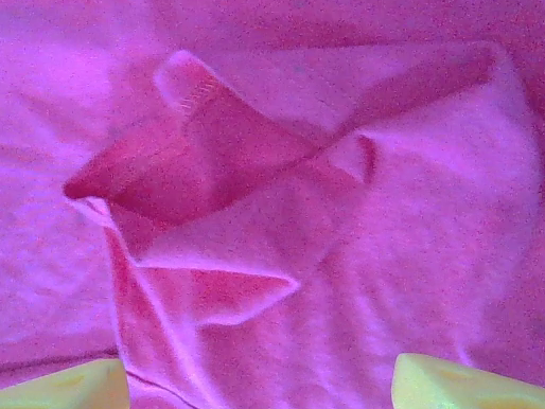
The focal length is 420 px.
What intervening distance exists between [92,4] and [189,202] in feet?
0.33

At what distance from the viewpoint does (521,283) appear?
5.60 inches

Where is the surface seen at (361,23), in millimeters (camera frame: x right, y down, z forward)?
(31, -64, 150)

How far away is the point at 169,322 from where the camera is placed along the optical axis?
18.9 cm

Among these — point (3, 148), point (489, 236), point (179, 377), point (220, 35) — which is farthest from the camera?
point (3, 148)

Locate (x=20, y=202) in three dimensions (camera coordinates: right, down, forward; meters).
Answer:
(-0.136, -0.001, 0.216)

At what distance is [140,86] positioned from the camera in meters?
0.18

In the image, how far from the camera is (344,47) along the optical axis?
0.502 ft

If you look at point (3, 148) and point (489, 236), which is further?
point (3, 148)

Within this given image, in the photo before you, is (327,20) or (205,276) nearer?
(327,20)

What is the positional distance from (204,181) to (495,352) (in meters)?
0.13

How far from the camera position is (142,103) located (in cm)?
18.4

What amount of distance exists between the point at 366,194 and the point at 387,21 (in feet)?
0.20

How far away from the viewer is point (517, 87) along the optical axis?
136 millimetres

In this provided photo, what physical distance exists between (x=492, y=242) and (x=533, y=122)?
4.1 centimetres

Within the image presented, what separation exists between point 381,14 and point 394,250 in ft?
0.28

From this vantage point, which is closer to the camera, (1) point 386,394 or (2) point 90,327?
(1) point 386,394

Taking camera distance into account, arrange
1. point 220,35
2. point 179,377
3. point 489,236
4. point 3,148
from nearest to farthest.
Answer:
point 489,236
point 220,35
point 179,377
point 3,148

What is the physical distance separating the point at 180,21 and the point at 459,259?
5.67 inches

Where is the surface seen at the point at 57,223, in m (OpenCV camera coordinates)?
(-0.111, 0.010, 0.209)

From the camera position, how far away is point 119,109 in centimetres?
18.9

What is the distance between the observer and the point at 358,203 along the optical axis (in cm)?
15.7

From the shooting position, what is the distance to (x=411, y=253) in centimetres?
15.3
